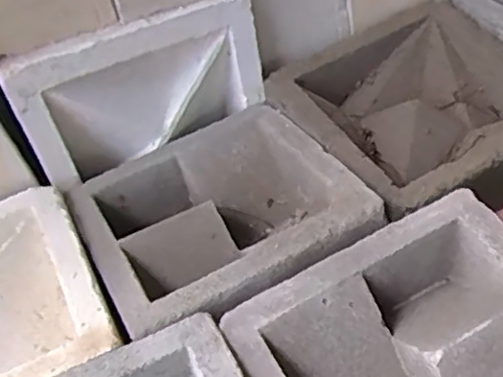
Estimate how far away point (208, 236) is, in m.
0.47
